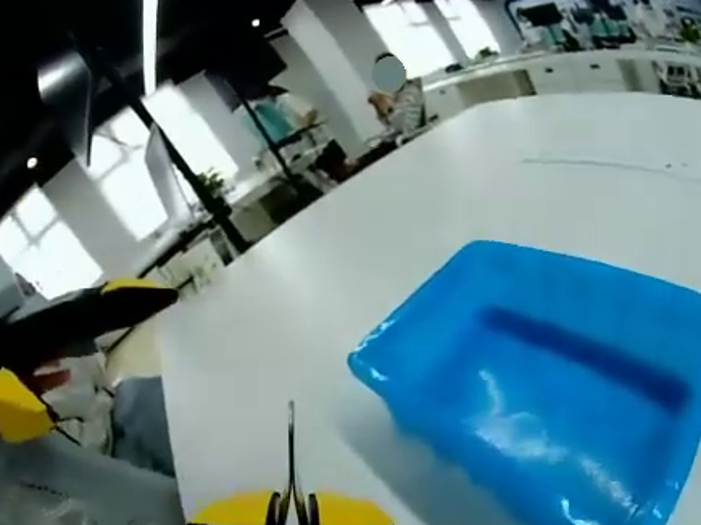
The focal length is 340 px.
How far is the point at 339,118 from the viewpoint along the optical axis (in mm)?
4457

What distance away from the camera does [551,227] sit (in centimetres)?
28.2

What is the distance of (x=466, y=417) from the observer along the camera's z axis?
165 millimetres

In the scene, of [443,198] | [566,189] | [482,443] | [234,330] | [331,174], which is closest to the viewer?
[482,443]

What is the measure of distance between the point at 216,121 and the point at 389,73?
2782 millimetres

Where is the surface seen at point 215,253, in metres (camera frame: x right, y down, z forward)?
(-0.249, -0.022, 0.596)

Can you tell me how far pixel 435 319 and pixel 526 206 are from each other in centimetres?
21.7

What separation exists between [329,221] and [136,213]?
3835 mm

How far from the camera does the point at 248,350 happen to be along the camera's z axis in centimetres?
34.1

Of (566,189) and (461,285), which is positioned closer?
(461,285)

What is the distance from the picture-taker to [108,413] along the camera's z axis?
66.4cm

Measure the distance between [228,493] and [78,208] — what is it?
4.339m

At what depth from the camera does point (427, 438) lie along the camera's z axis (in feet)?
0.514

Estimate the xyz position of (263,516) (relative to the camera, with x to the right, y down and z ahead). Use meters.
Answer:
(-0.021, 0.066, 0.069)

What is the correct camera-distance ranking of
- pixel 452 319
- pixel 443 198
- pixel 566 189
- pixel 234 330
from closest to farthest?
pixel 452 319, pixel 566 189, pixel 234 330, pixel 443 198

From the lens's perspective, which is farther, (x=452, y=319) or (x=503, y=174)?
(x=503, y=174)

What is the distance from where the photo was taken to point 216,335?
1.354ft

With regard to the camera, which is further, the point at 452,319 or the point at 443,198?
the point at 443,198

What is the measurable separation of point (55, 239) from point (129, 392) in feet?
12.346

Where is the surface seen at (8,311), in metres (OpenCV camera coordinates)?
(-0.221, 0.019, 0.137)

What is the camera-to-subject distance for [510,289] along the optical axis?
203 millimetres

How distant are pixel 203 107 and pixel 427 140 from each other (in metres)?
3.933

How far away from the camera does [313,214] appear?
687mm
